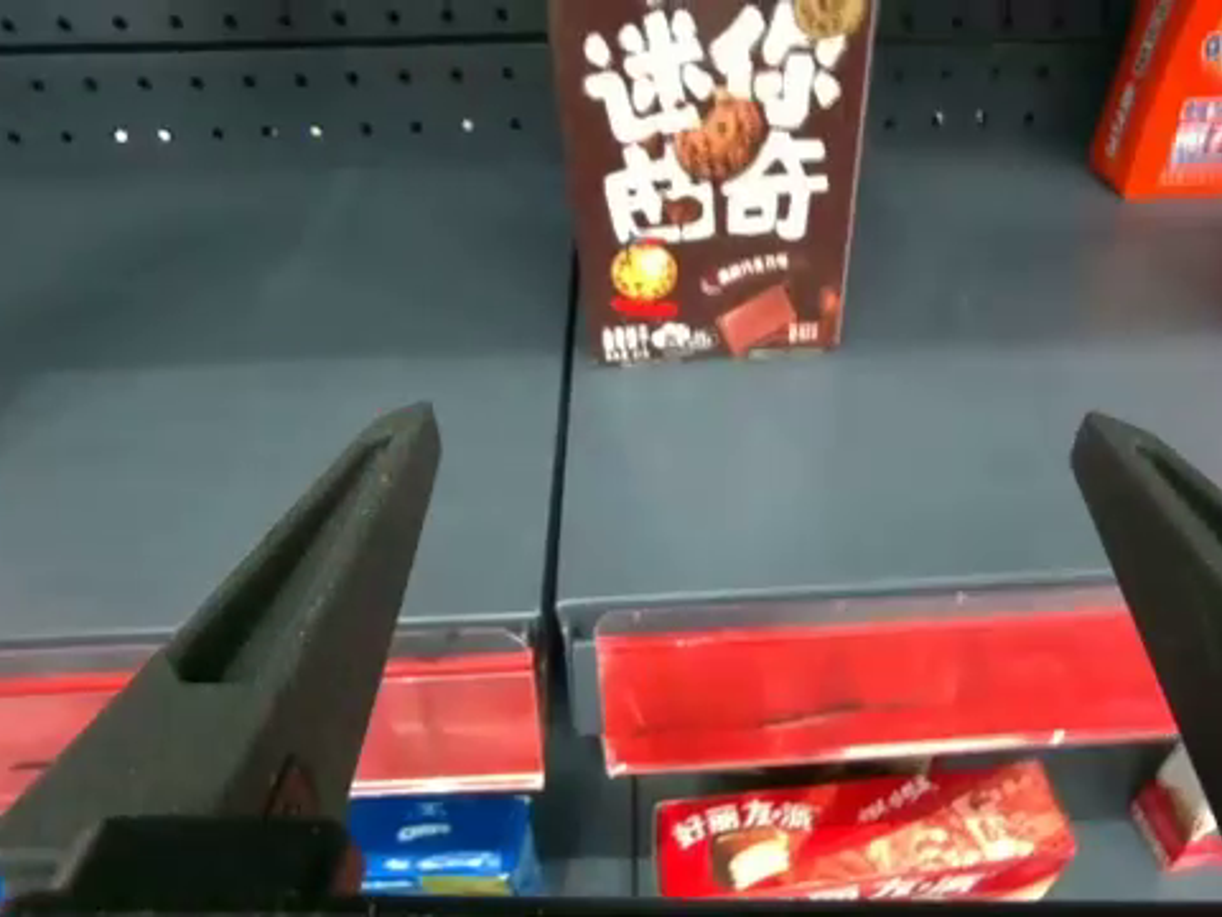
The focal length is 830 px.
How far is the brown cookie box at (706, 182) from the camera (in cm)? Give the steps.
Real size ≈ 8.9 cm
Endpoints: (568, 182), (854, 182)
Size in pixels = 854 − 568 = 286 px
Depth = focal length × real size ÷ size in pixels = 830 × 8.9 ÷ 286 = 25.8 cm
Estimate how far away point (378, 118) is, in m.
0.419
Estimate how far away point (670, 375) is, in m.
0.298
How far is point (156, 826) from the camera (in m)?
0.060
